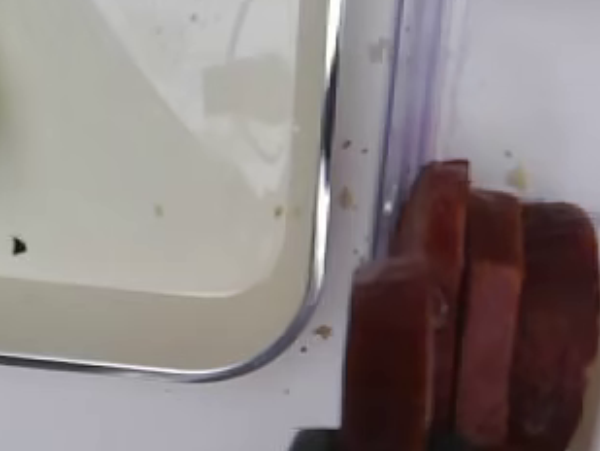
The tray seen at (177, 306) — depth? The tray seen at (177, 306) sits about 234 millimetres away.
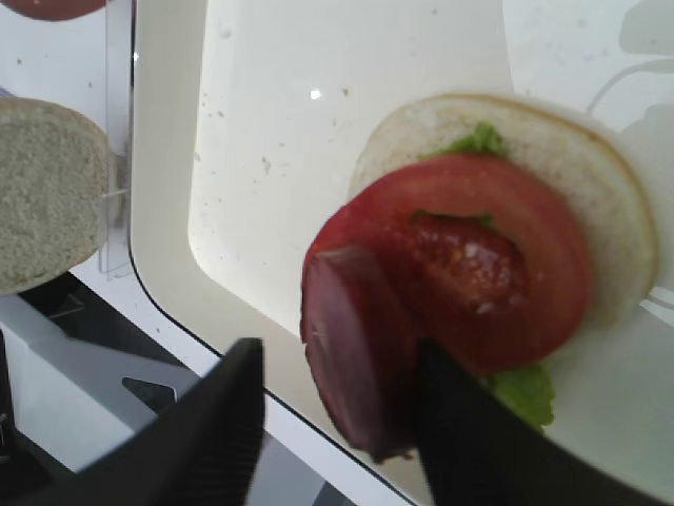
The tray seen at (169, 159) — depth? The tray seen at (169, 159) sits about 211 millimetres away.
